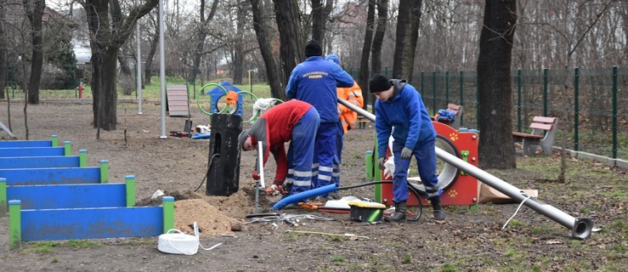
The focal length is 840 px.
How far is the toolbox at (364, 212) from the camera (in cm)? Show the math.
Edges: (348, 204), (385, 208)
Actual size: about 39.4 cm
Apparent size = sqrt((385 - 348)^2 + (208 - 204)^2) = 37 px
Distance from the camera = focal length * actual size / apparent size = 840 * 39.4 / 37 = 894.5 cm
